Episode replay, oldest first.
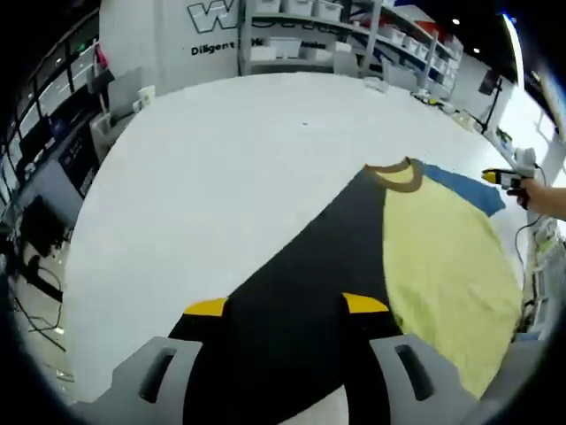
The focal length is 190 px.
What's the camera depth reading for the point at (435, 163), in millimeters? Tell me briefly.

327 mm, roughly.

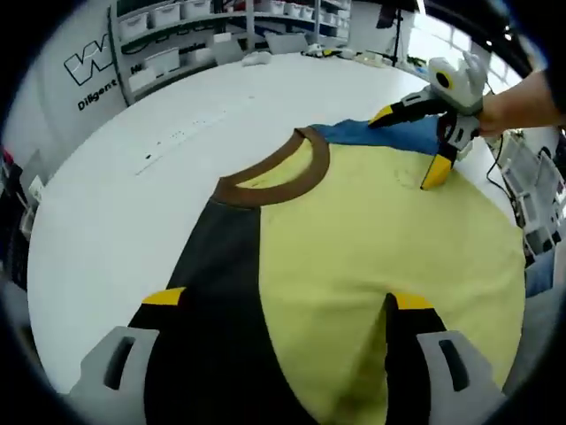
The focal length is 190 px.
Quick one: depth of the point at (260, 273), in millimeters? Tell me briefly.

122 mm, roughly.

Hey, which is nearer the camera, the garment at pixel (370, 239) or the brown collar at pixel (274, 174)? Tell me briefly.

The garment is in front.

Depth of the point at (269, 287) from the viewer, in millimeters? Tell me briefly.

116 mm or so.

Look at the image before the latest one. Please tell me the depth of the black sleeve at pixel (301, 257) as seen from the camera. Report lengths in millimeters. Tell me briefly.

Around 185 mm.

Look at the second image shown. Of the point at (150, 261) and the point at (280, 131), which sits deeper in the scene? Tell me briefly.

That's the point at (280, 131).

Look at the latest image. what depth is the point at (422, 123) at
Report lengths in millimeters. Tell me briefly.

About 279 mm.

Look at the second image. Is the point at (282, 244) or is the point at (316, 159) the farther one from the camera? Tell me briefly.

The point at (316, 159), it's more distant.

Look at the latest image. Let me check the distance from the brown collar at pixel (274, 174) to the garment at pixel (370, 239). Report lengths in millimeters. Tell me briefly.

I'd say 106 mm.

